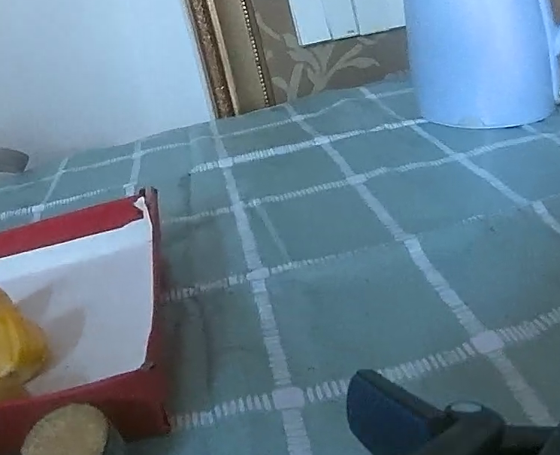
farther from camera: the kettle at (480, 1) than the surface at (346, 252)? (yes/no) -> yes
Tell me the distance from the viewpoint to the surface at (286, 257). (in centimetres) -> 34.0 centimetres
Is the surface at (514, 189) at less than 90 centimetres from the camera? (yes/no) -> yes
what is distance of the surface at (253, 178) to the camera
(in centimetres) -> 46.6 centimetres
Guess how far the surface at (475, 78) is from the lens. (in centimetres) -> 47.8 centimetres
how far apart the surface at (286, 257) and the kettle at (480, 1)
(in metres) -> 0.307 metres
